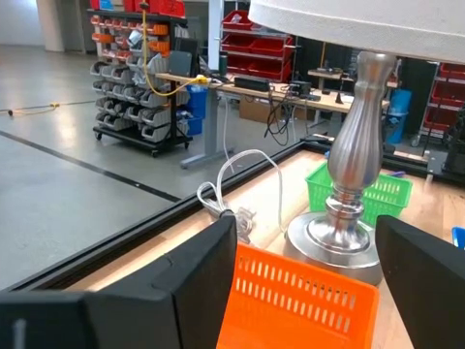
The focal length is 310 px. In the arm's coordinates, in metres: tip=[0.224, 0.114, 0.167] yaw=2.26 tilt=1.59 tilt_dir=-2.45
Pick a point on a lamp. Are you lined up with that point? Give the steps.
Lamp: at (356, 165)
Going straight down, the gripper lands: below the picture
Error right in the picture ~ 0.071 m
Error up in the picture ~ 0.220 m
Picture right, in the arm's axes = (cos(yaw), sin(yaw)) = (cos(2.26), sin(2.26)) = (-0.636, 0.772)
Picture up, in the arm's axes = (-sin(yaw), cos(yaw)) = (-0.772, -0.636)
Move = error right * picture right + error up * picture up = 0.071 * (-0.636, 0.772) + 0.220 * (-0.772, -0.636) = (-0.215, -0.085) m
Goal = tip + move = (0.224, 0.114) + (-0.215, -0.085) = (0.009, 0.029) m
Length of the move = sqrt((-0.215)**2 + (-0.085)**2) = 0.231 m
Lined up (within 0.02 m)? 0.231 >= 0.02, so no
